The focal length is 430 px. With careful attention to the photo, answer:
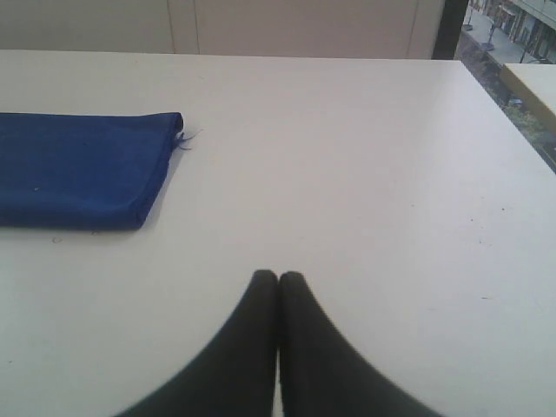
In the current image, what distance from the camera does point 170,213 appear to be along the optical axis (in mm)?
384

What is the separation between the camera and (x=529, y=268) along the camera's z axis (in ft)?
1.080

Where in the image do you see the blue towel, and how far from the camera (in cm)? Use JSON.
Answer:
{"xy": [79, 178], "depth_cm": 40.4}

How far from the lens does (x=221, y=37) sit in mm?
804

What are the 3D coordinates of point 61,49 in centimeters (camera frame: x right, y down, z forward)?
(-40.8, -26.6, 81.7)

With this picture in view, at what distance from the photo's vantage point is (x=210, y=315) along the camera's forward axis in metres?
0.296

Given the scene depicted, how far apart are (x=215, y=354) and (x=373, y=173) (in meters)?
0.375

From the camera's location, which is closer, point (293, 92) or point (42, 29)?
point (293, 92)

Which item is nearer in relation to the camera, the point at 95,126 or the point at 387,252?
the point at 387,252

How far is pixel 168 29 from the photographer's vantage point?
79.6 cm

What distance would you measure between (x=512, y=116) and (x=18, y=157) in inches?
22.36

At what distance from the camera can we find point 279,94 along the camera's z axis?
58.5 centimetres

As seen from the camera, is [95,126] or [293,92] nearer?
[95,126]

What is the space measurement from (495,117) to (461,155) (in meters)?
0.110

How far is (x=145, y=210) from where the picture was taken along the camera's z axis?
377 mm

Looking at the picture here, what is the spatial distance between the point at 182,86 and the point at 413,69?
1.131 feet

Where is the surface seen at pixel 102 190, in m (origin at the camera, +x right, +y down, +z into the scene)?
(-0.156, 0.001, 0.387)

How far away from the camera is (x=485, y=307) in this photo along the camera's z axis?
30.1cm
